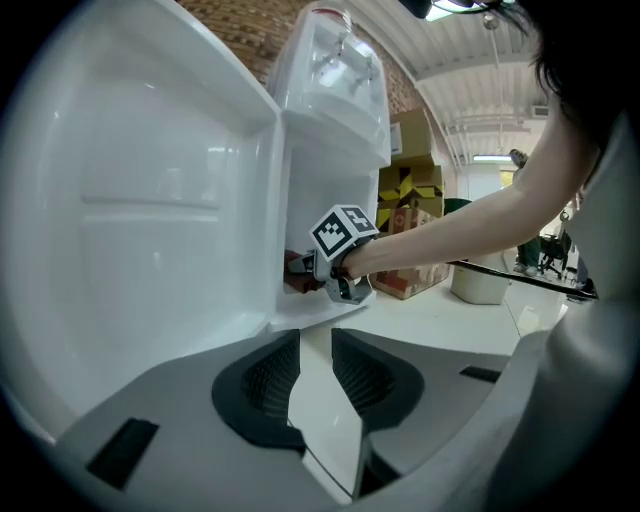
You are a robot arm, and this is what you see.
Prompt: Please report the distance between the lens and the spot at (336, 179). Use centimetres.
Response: ~41 cm

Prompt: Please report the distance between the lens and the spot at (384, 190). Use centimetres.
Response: ~68 cm

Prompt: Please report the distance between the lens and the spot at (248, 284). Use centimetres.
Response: ~21 cm

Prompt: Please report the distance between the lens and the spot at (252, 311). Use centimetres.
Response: ~22 cm

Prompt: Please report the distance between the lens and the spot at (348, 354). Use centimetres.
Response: ~9 cm

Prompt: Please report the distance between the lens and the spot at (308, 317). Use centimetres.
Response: ~27 cm

